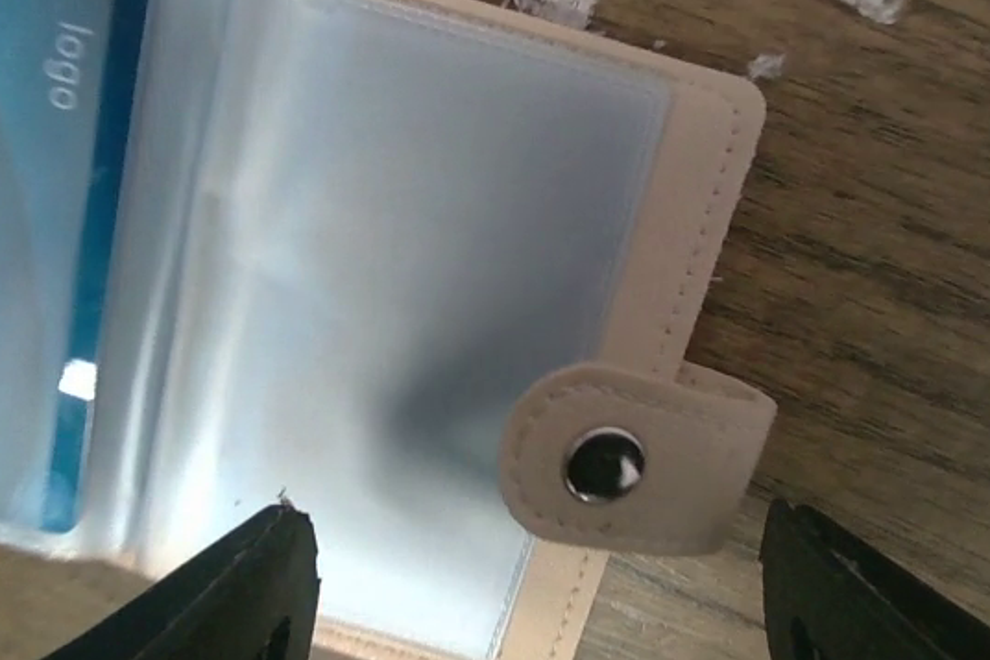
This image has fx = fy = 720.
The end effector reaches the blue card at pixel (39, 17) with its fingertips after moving 68 mm to the left, 64 mm up and 30 mm forward.
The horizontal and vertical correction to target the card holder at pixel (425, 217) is 17 mm to the left and 36 mm up.
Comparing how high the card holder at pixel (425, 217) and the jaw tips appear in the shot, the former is higher.
